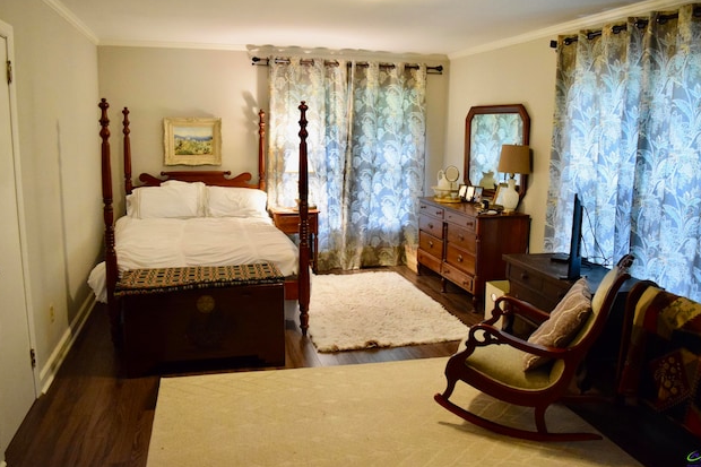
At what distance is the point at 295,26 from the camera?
15.7 feet

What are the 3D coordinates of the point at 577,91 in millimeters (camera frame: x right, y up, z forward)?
(1740, 1094, 4245)

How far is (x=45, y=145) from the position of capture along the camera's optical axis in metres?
3.55

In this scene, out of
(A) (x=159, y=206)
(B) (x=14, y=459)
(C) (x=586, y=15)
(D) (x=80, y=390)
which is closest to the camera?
(B) (x=14, y=459)

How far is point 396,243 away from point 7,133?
4447mm

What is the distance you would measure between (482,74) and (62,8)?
3880 mm

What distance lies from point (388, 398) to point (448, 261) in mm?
2411

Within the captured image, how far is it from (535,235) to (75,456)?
385 centimetres

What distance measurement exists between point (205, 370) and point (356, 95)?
3671 mm

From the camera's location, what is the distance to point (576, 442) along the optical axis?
112 inches

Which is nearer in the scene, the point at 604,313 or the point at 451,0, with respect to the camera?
the point at 604,313

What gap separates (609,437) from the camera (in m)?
2.93

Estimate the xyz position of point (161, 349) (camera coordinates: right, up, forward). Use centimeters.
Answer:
(-121, -75, 354)

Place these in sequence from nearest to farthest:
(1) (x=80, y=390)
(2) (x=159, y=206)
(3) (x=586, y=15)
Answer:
1. (1) (x=80, y=390)
2. (3) (x=586, y=15)
3. (2) (x=159, y=206)

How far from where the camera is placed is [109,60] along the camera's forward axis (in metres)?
5.57

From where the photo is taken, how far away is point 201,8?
408cm

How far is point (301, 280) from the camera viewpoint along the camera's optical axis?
13.8 ft

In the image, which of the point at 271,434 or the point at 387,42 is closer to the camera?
the point at 271,434

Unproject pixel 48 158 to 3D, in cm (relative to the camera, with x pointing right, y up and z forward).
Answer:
(-197, 49, 360)

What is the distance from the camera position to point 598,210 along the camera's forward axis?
4042 millimetres

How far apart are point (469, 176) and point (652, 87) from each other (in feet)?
8.20

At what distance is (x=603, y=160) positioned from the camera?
4.00 metres

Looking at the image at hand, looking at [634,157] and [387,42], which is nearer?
[634,157]
